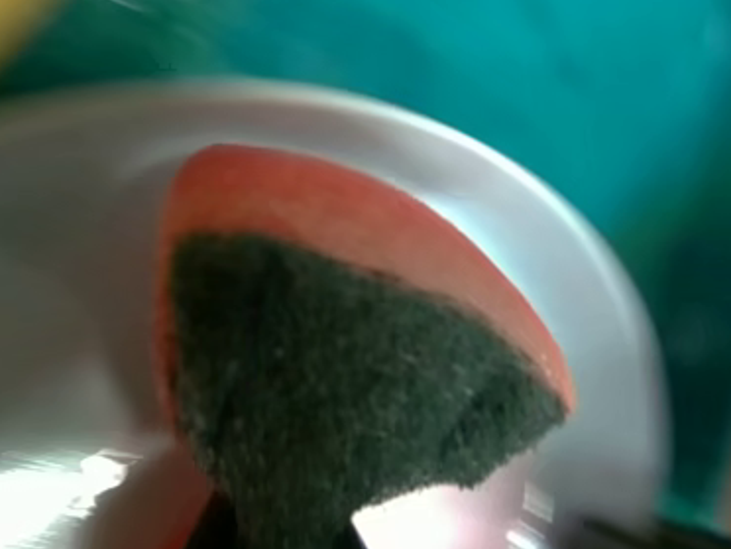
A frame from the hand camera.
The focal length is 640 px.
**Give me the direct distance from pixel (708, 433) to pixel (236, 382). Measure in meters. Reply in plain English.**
Measured point to point, pixel (708, 433) and pixel (236, 382) are 0.137 meters apart.

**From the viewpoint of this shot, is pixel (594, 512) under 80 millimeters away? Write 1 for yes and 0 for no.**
0

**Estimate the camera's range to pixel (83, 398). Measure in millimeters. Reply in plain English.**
Pixel (83, 398) appears at a camera distance of 98 millimeters.

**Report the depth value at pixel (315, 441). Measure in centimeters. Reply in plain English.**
Seen from the camera, pixel (315, 441) lies at a depth of 7.7 centimeters.

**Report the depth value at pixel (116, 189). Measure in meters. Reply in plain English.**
Pixel (116, 189) appears at a camera distance of 0.090 meters.

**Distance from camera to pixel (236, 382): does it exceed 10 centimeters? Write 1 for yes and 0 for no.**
0

